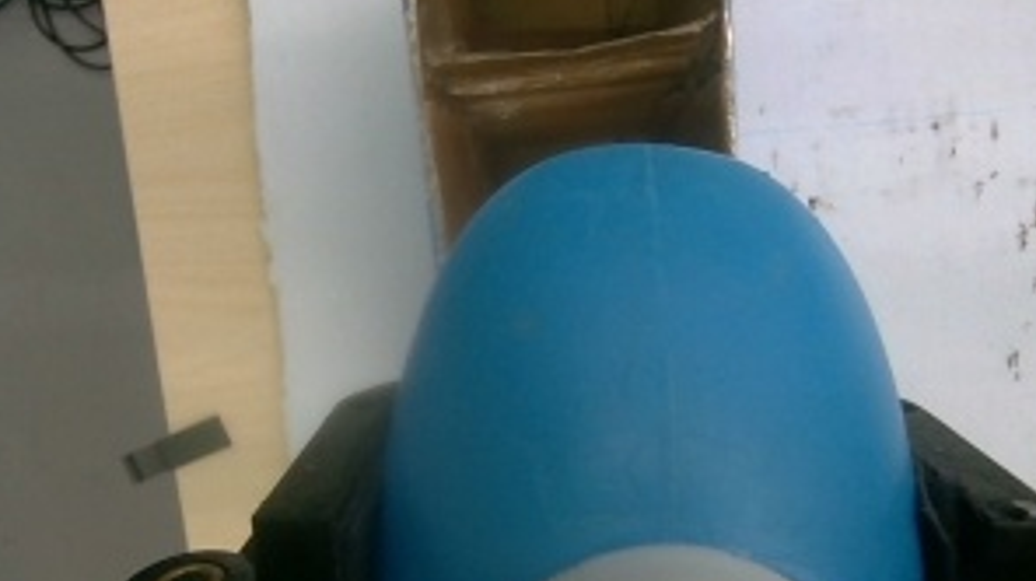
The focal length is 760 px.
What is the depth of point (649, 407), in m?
0.072
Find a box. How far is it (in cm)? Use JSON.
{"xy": [572, 54], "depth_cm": 25.8}
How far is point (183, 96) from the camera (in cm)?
43.1
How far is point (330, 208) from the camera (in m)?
0.427
